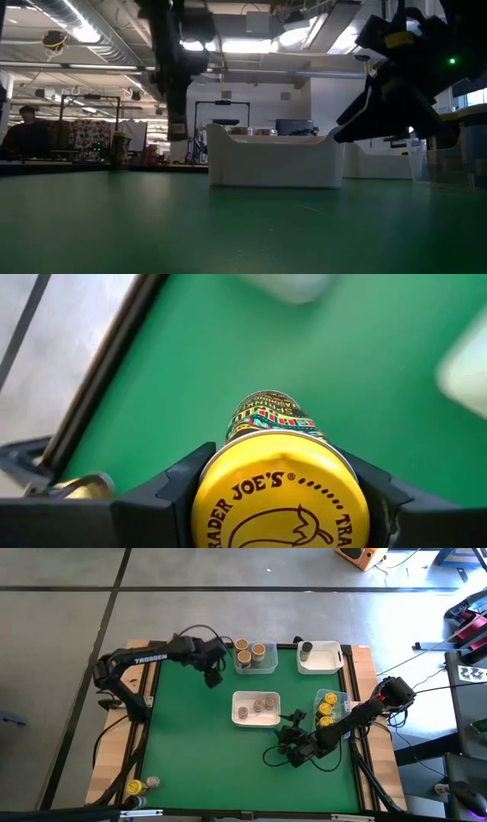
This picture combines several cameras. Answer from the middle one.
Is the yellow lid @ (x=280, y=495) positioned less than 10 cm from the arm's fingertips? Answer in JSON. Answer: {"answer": true}
